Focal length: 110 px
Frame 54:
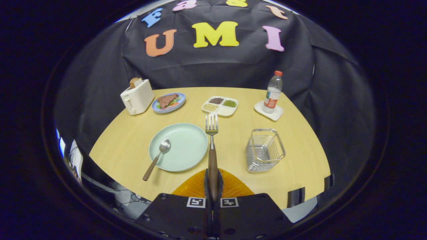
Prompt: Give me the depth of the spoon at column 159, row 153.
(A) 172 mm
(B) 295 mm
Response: B

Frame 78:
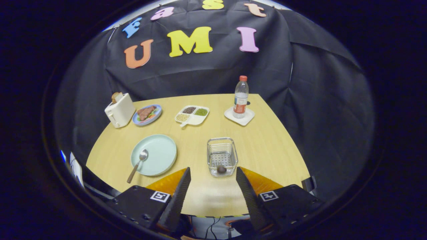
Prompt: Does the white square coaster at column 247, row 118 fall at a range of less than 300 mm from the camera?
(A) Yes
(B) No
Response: B

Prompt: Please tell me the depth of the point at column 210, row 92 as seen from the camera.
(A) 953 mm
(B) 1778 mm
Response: A

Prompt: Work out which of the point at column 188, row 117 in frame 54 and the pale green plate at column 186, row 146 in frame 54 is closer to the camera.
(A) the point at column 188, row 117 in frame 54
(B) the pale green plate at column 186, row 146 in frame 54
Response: B

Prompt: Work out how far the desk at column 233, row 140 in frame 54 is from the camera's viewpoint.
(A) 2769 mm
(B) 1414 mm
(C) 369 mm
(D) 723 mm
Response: C

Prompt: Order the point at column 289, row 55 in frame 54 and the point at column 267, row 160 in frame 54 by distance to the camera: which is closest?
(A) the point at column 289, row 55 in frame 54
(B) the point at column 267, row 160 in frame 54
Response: B

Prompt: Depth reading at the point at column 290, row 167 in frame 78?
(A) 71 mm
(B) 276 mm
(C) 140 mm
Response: B

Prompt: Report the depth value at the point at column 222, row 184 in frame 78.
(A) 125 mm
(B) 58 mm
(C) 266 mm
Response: C

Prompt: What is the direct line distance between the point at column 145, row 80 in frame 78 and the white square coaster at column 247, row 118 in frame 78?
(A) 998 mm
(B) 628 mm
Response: A

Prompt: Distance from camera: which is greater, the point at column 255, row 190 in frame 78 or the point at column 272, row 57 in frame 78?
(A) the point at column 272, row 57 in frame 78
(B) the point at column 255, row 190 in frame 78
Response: A

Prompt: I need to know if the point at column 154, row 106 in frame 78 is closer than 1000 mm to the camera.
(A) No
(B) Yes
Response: B

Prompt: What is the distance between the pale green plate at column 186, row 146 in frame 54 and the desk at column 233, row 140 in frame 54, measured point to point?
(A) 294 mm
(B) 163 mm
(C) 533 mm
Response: B

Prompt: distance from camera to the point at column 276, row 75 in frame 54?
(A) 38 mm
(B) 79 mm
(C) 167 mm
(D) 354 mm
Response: D

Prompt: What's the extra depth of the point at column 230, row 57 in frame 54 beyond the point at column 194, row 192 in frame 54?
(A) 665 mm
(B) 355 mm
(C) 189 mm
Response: A

